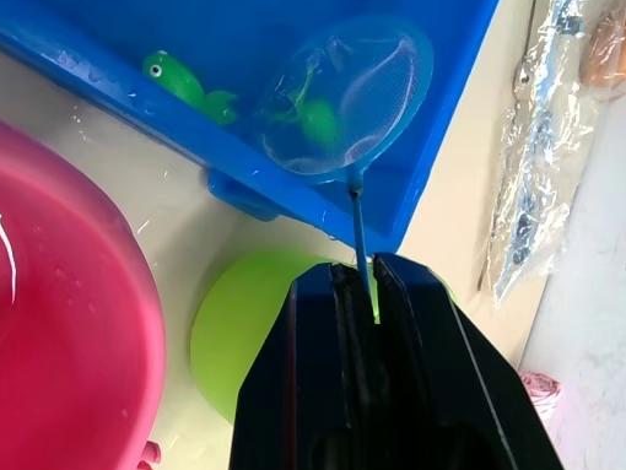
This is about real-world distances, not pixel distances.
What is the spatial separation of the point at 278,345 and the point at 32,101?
13.7 centimetres

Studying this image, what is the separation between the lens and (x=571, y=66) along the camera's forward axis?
1.473 ft

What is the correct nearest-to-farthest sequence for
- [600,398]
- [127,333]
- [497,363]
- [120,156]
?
[497,363] < [127,333] < [120,156] < [600,398]

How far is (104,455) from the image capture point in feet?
0.396

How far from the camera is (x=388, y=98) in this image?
0.168 meters

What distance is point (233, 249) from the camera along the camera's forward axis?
23.5 cm

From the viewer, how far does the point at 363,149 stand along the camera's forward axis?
0.165 m

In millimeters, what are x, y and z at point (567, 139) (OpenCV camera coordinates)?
(270, -101, 506)

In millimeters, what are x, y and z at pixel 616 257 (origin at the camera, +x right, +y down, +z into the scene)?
(373, 27, 580)

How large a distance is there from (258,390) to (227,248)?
17.5 centimetres

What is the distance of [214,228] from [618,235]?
1.811 feet

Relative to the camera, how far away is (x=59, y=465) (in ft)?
0.408

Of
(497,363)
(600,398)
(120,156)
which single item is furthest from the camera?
(600,398)

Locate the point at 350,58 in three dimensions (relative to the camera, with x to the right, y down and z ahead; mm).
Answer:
(14, -67, 184)

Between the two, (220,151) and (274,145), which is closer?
(220,151)

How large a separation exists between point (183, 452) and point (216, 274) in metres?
0.092

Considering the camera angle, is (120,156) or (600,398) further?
(600,398)

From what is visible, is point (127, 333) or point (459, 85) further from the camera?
point (459, 85)

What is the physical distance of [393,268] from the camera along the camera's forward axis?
0.078 meters

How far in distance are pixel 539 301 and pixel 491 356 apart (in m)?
0.636

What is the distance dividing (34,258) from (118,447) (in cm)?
6.7

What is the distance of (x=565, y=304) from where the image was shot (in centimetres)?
60.9

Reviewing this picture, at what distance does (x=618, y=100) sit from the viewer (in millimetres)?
588
